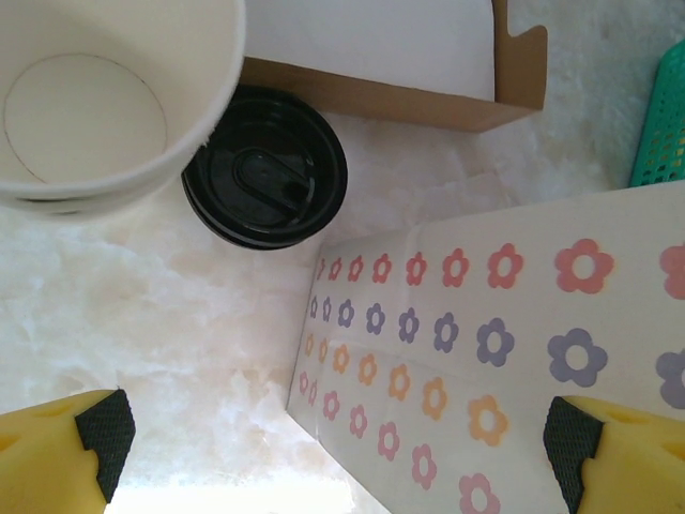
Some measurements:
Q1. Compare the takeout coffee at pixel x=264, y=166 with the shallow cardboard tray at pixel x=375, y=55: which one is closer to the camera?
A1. takeout coffee

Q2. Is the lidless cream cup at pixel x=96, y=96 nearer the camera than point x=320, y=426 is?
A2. yes

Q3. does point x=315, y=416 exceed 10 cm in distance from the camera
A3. yes

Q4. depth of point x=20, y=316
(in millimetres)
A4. 212

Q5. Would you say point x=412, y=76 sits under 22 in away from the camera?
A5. yes

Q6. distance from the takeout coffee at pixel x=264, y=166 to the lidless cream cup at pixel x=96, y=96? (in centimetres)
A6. 8.8

